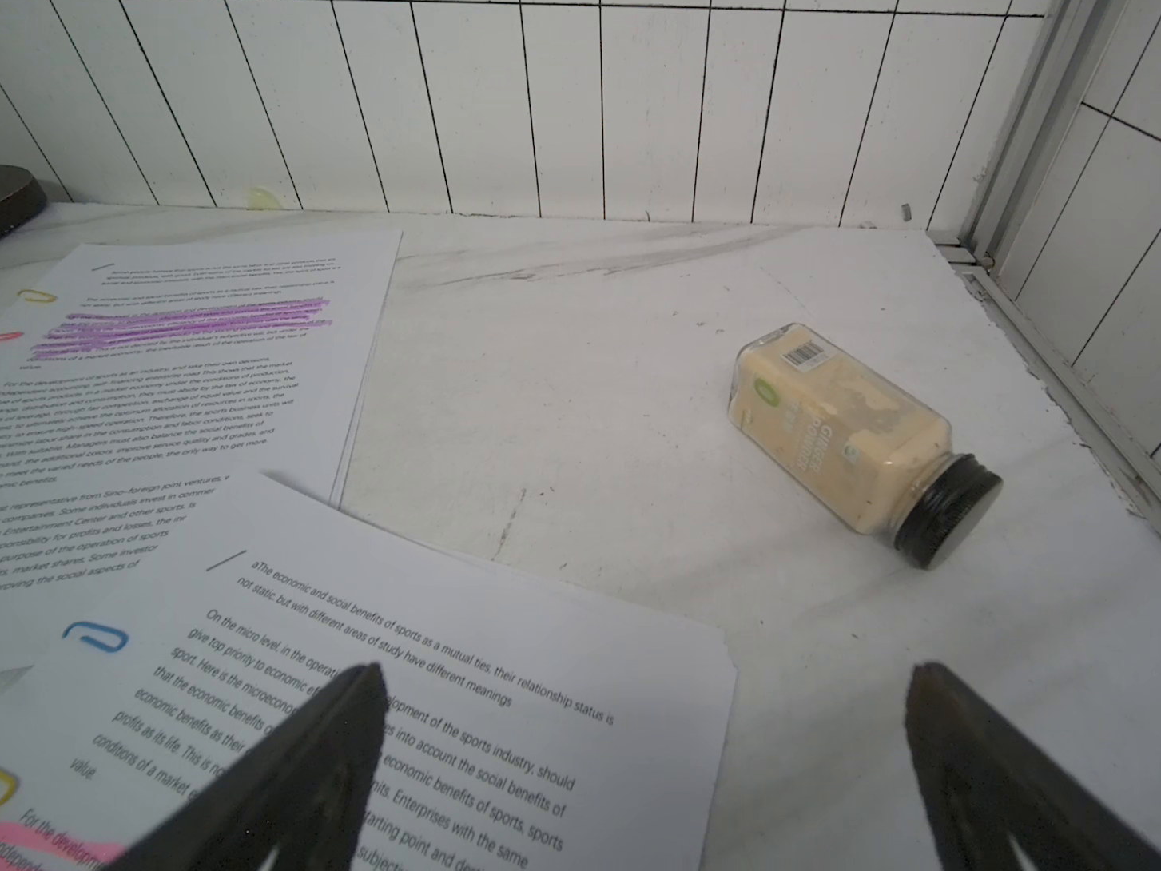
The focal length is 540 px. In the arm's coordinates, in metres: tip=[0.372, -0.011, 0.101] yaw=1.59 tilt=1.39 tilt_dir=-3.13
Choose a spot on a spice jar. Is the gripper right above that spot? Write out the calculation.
Spice jar: at (851, 435)
Where the gripper would land: (637, 852)
Offset right in the picture: about 0.078 m
Offset up in the picture: about 0.109 m
Picture right, in the arm's axes = (cos(yaw), sin(yaw)) = (cos(1.59), sin(1.59)) = (-0.019, 1.000)
Picture up, in the arm's axes = (-sin(yaw), cos(yaw)) = (-1.000, -0.019)
Move = offset right * picture right + offset up * picture up = 0.078 * (-0.019, 1.000) + 0.109 * (-1.000, -0.019) = (-0.110, 0.076) m
New position = tip + move = (0.372, -0.011) + (-0.110, 0.076) = (0.262, 0.065) m
Length of the move = sqrt((-0.110)^2 + 0.076^2) = 0.134 m
Lined up (within 0.02 m)? 0.134 >= 0.02, so no
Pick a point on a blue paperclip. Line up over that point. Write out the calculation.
Blue paperclip: at (93, 635)
Where the gripper would land: (637, 852)
Offset right in the picture: about -0.190 m
Offset up in the picture: about 0.055 m
Picture right, in the arm's axes = (cos(yaw), sin(yaw)) = (cos(1.59), sin(1.59)) = (-0.019, 1.000)
Picture up, in the arm's axes = (-sin(yaw), cos(yaw)) = (-1.000, -0.019)
Move = offset right * picture right + offset up * picture up = -0.190 * (-0.019, 1.000) + 0.055 * (-1.000, -0.019) = (-0.051, -0.191) m
New position = tip + move = (0.372, -0.011) + (-0.051, -0.191) = (0.321, -0.202) m
Length of the move = sqrt((-0.051)^2 + (-0.191)^2) = 0.198 m
Lined up before moving (within 0.02 m)? 0.198 >= 0.02, so no
